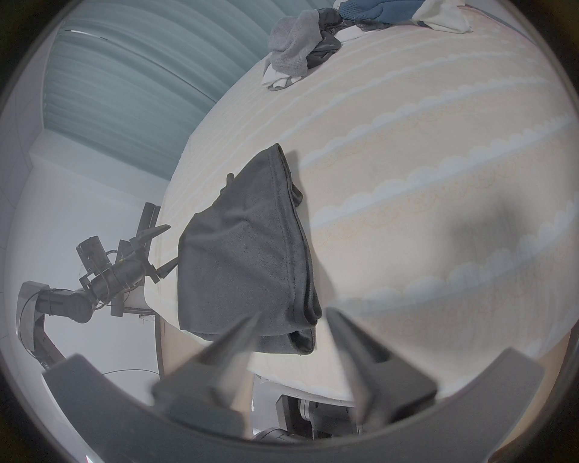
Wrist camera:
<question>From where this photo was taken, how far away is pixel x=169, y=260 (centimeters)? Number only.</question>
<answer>42.2</answer>
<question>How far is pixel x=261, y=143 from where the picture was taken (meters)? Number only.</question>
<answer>0.245</answer>
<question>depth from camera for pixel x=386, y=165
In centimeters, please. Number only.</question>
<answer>11.2</answer>
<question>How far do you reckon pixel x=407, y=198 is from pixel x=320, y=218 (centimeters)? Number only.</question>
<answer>7.4</answer>
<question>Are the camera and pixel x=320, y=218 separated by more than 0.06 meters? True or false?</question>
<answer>true</answer>
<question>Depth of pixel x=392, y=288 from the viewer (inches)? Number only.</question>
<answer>3.5</answer>
